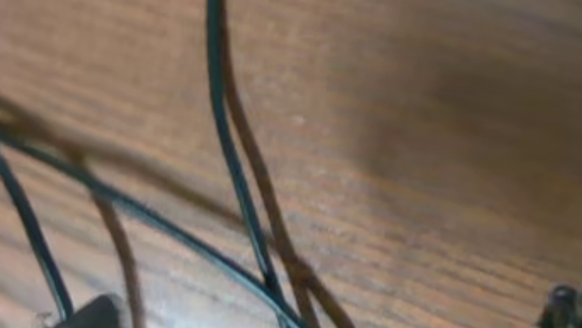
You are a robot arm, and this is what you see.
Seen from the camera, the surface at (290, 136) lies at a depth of 19.7 centimetres.
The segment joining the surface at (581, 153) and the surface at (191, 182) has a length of 13.6 centimetres.
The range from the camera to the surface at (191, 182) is 20.1 centimetres.
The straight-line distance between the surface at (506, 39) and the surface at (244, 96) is 9.6 centimetres.
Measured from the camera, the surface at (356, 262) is 19.0 centimetres away.
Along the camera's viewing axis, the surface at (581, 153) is 18.3 centimetres out.
